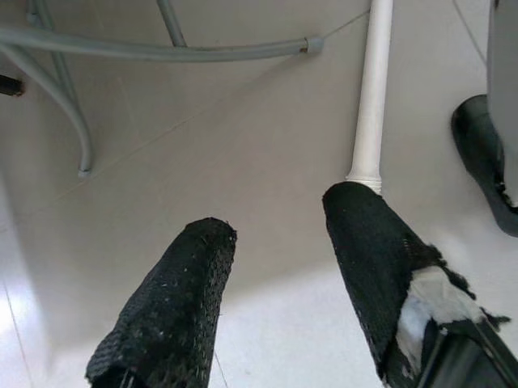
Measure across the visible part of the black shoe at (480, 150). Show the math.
True size ≈ 19.3 cm
Endpoints: (465, 101), (506, 233)
Size in the image = √((506 − 465)² + (233 − 101)²) = 138 px
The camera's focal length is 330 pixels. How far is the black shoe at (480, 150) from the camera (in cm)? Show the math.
Depth = focal length × true size ÷ size in the image = 330 × 19.3 ÷ 138 = 46.2 cm
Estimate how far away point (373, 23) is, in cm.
52.2
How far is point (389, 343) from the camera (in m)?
0.065
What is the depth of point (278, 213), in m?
0.590
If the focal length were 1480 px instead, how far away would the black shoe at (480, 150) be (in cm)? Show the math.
Depth = focal length × true size ÷ size in the image = 1480 × 19.3 ÷ 138 = 207.0 cm
